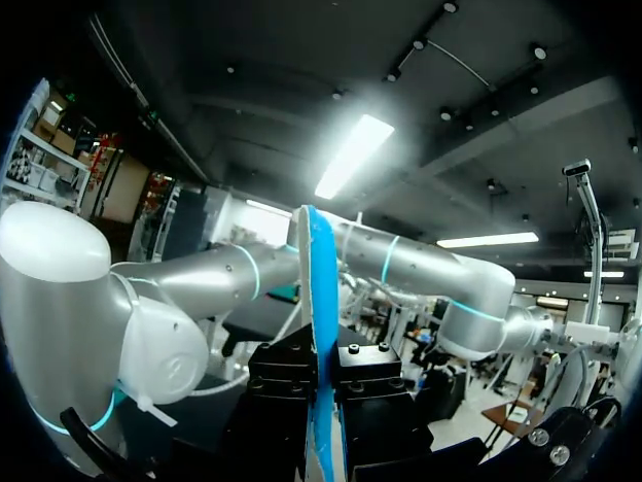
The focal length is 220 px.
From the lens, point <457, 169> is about 2.36 m away.
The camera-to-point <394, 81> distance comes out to 1.58 m.
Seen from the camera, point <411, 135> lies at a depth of 2.18 m.
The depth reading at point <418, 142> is 2.23 m.
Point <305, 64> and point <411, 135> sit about 1.43 m from each other.
